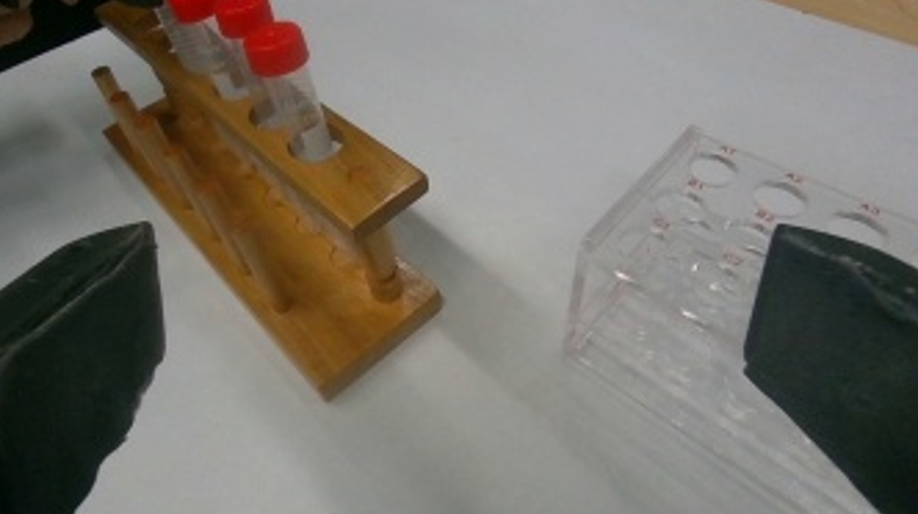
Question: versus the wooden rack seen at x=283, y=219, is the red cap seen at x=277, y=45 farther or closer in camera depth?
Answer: Closer.

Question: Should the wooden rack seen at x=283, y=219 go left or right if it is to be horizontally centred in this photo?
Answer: Right.

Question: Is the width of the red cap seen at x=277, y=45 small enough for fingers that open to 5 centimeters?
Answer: Yep.

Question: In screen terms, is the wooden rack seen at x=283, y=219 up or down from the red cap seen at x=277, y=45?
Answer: Down.

